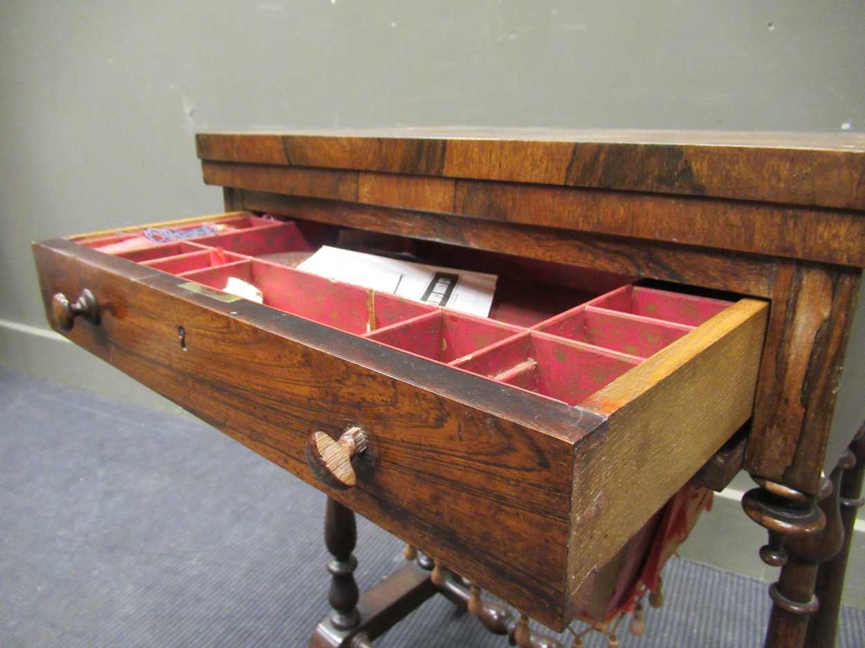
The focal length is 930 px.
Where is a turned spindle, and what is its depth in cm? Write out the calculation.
Pixel: (342, 563)
Endpoints: (335, 499), (345, 629)
Size in pixels = √((345 − 335)² + (629 − 499)²) = 130 px
Actual size ≈ 13.9 cm
Distance = focal length × actual size ÷ size in pixels = 930 × 13.9 ÷ 130 = 99.4 cm
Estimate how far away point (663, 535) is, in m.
0.751
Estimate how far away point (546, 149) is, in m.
0.629
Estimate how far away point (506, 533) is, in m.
0.469
